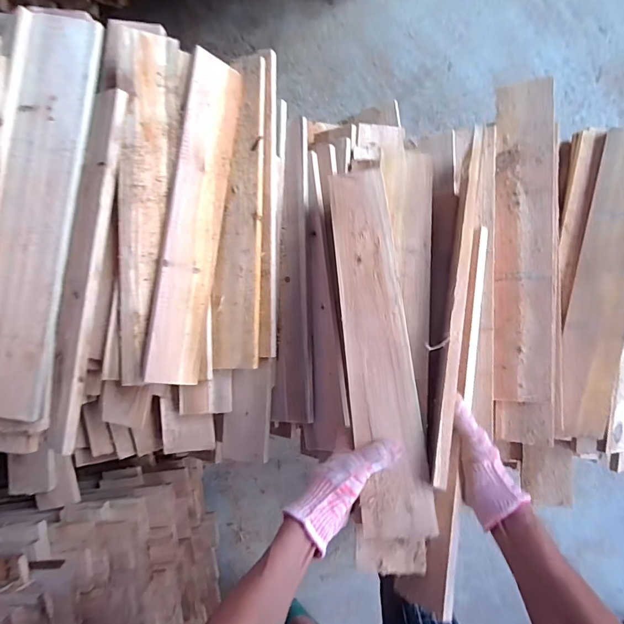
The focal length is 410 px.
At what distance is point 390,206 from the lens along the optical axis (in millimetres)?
600

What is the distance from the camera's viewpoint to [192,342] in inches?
24.05

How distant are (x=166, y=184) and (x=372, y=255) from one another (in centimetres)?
31.8

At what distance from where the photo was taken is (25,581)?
0.569m

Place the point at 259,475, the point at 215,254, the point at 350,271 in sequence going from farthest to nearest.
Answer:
the point at 259,475 > the point at 215,254 > the point at 350,271

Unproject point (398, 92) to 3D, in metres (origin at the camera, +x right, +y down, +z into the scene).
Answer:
(0.222, -0.561, 1.038)

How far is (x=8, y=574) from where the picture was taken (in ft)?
1.870

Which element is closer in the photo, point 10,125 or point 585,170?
point 10,125

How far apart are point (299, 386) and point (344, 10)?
1.010m

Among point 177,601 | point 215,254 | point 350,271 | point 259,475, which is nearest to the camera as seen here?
point 350,271

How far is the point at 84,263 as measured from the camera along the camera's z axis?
1.783ft

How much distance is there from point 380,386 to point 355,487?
0.395 feet

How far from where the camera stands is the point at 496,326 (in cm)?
64.7

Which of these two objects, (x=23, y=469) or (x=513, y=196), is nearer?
(x=513, y=196)

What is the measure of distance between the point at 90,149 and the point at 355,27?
848 mm

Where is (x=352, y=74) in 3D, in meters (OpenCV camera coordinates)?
(0.106, -0.622, 1.065)

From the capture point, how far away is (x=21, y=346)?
498 mm

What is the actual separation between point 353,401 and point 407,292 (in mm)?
168

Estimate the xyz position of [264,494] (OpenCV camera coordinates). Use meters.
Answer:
(-0.133, 0.510, 1.134)

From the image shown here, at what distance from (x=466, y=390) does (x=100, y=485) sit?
76.4cm

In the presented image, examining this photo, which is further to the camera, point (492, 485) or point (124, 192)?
point (124, 192)

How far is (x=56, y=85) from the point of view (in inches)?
19.47

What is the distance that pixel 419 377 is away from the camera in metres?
0.508
